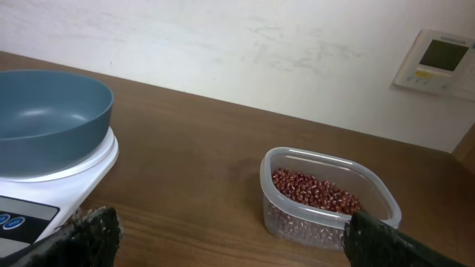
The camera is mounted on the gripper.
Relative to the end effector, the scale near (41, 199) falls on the left.
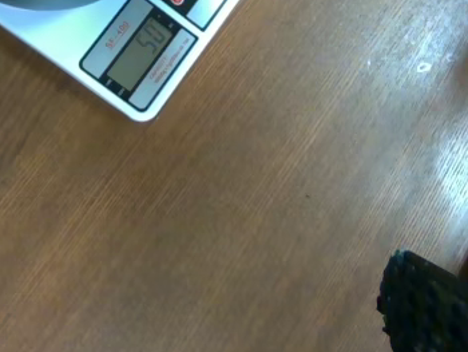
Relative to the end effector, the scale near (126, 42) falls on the left.
